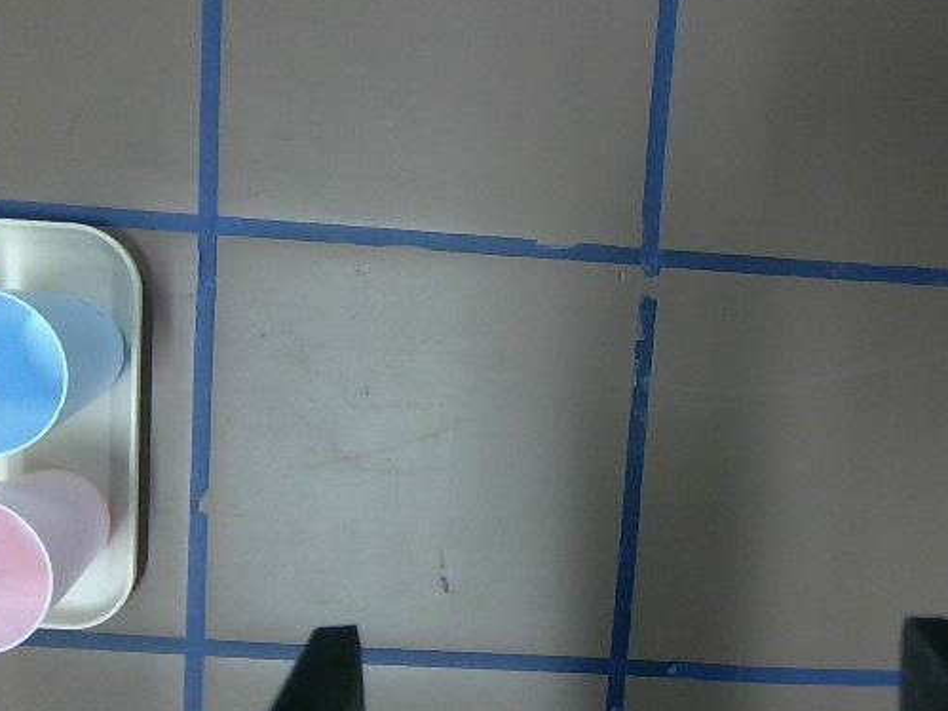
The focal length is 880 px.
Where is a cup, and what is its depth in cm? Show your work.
Position in the image: (23, 535)
Edge pixels: (27, 474), (27, 635)
Size in pixels = 635 - 474 = 161 px
Physical size ≈ 8.2 cm
Depth = focal length * physical size / size in pixels = 880 * 8.2 / 161 = 44.8 cm
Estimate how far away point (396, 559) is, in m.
0.502
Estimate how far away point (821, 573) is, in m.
0.514
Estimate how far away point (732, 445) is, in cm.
50.3
